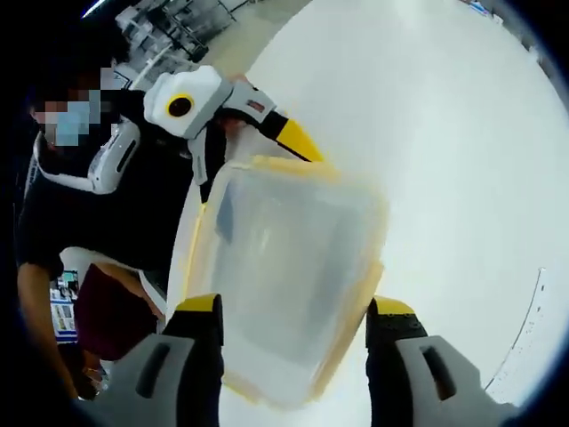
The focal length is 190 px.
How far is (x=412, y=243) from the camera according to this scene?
0.522 ft

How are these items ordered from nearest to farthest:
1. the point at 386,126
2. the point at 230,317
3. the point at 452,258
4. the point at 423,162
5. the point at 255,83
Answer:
the point at 452,258 < the point at 423,162 < the point at 386,126 < the point at 230,317 < the point at 255,83

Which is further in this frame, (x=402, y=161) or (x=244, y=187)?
(x=244, y=187)

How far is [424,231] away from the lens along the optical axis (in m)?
0.16

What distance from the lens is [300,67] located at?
0.25 metres

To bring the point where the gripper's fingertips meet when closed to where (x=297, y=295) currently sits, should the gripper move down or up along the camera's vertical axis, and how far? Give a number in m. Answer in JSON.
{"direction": "down", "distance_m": 0.029}

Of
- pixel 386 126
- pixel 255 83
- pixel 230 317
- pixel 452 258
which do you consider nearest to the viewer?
pixel 452 258

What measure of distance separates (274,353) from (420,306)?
0.18 m

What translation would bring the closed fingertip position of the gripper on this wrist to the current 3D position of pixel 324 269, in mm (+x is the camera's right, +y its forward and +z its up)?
(18, 55, 2)

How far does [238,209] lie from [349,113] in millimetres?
186

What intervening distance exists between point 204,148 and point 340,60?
260 millimetres

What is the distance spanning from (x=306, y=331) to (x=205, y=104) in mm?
254

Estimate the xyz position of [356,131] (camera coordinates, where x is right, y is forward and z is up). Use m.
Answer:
(0.073, 0.197, 0.101)

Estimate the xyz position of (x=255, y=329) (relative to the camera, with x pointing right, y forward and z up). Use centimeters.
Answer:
(-4.8, 19.8, -13.9)

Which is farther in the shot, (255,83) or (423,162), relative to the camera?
(255,83)

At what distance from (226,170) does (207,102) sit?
0.233 feet

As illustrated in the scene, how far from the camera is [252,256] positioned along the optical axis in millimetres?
214

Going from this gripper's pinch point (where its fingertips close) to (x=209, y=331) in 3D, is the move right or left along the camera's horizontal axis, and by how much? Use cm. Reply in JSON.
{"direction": "left", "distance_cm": 4.9}

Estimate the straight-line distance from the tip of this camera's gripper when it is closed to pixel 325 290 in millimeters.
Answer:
58

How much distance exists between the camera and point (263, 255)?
0.685ft

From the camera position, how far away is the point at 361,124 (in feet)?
0.64

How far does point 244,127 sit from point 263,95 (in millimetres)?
120

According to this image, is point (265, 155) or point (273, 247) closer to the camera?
point (273, 247)

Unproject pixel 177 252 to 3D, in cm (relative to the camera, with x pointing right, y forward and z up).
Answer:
(-19.4, 26.3, -5.8)

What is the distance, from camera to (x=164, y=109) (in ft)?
0.40

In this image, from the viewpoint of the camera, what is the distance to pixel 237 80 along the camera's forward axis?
0.15 metres

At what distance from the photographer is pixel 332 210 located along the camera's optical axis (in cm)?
18.5
